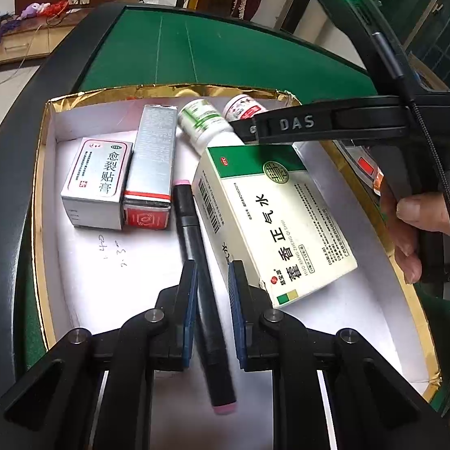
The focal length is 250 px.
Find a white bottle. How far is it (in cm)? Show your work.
Position in the image: (206, 128)
Edges: (190, 141), (223, 118)
Apparent size = sqrt((223 - 190)**2 + (141 - 118)**2) = 40 px
True size ~ 3.1 cm
Distance from the camera = focal length * true size / apparent size = 250 * 3.1 / 40 = 19.4 cm
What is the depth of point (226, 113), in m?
0.200
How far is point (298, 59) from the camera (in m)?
0.436
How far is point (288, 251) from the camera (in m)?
0.126
